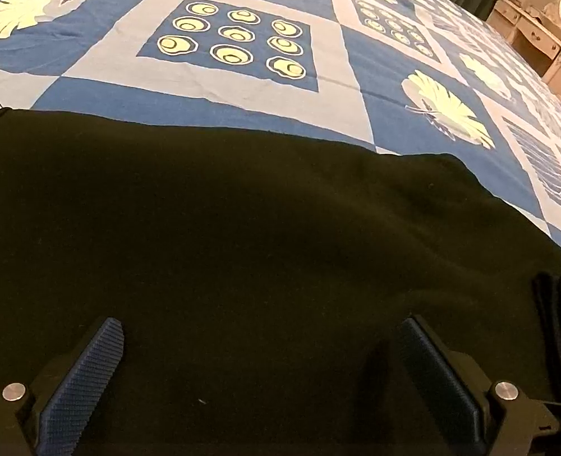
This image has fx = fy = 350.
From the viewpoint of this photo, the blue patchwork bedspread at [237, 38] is 11 in away.
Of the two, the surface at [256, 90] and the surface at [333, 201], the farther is the surface at [256, 90].
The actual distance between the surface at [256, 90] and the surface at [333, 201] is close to 5 in.
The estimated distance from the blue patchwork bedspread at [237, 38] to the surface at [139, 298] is 10 in.
